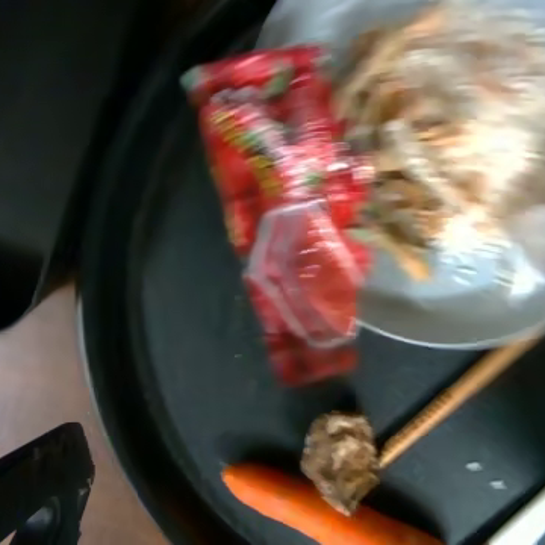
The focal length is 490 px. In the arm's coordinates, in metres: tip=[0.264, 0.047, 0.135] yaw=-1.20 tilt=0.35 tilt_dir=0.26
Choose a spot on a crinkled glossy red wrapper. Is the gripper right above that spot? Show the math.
Crinkled glossy red wrapper: pixel (286, 212)
Spot straight below the gripper: (321, 336)
Error right in the image ~ -0.013 m
Error up in the image ~ 0.047 m
Image right, in the arm's axes = (cos(yaw), sin(yaw)) = (cos(-1.20), sin(-1.20)) = (0.362, -0.932)
Image up, in the arm's axes = (-sin(yaw), cos(yaw)) = (0.932, 0.362)
Move = error right * image right + error up * image up = -0.013 * (0.362, -0.932) + 0.047 * (0.932, 0.362) = (0.039, 0.029) m
New position = tip + move = (0.264, 0.047) + (0.039, 0.029) = (0.303, 0.076) m
Distance to move = sqrt(0.039**2 + 0.029**2) = 0.049 m
Lined up (within 0.02 m)? 0.049 >= 0.02, so no
